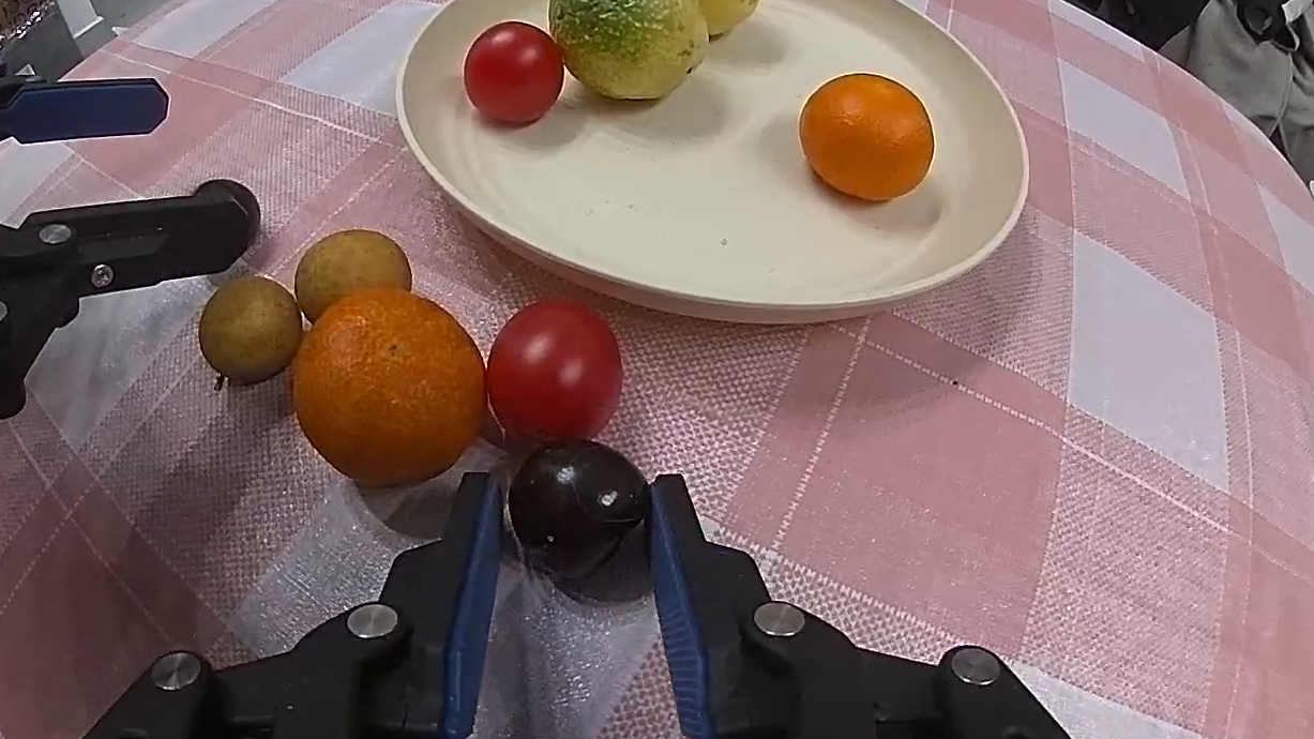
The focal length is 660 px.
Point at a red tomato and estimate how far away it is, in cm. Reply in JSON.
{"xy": [554, 371], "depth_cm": 13.0}
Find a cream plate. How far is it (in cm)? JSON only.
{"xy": [755, 261], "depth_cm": 17.2}
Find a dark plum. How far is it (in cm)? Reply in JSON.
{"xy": [578, 508], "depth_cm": 11.7}
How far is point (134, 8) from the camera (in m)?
1.50
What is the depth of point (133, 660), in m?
0.12
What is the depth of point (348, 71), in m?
0.24
